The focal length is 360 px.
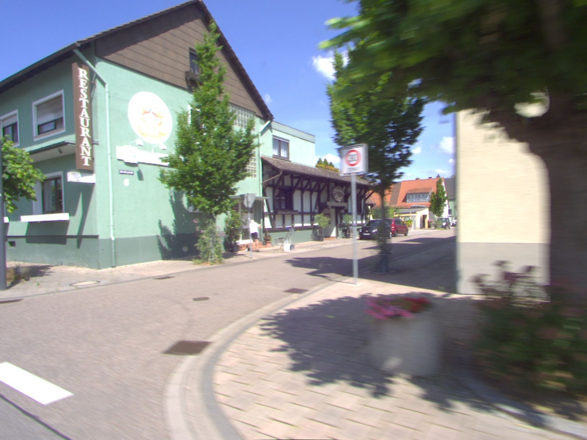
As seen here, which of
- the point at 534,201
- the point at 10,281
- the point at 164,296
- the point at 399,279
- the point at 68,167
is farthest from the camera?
the point at 68,167

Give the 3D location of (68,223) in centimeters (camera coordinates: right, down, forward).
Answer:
(-876, 13, 1408)

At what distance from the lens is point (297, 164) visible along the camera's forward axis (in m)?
24.3

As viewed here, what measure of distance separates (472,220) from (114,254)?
1199 centimetres

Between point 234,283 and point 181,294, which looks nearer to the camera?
point 181,294

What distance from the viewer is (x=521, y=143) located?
321 centimetres

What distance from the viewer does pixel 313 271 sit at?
11.0 metres

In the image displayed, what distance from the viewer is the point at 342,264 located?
12.9 meters

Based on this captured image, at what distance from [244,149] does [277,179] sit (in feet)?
27.4

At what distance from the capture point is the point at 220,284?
30.0 feet

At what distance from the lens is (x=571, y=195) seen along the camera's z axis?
296 cm

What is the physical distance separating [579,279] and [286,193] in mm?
24960

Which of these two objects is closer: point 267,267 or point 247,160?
point 267,267

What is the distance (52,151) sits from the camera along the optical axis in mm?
13169

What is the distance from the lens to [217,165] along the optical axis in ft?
43.6

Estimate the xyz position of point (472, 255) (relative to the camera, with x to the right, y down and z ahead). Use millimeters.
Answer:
(3202, 609, 6415)

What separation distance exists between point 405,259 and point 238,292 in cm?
780

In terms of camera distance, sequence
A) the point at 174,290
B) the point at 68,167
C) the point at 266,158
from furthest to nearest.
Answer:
the point at 266,158 > the point at 68,167 > the point at 174,290

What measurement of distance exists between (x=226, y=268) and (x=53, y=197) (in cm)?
932

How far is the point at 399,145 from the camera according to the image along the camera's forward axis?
1052cm

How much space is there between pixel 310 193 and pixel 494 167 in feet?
64.5

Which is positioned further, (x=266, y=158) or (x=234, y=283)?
(x=266, y=158)

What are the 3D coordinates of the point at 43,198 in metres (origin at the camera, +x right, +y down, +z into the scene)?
(-10.94, -0.89, 15.83)
